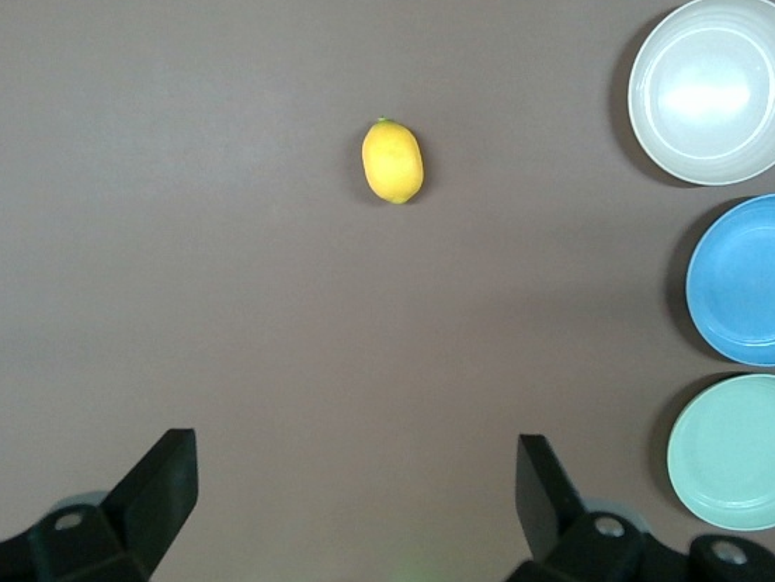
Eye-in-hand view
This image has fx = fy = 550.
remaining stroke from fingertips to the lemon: 40.3 cm
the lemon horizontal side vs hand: right
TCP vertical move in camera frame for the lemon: up
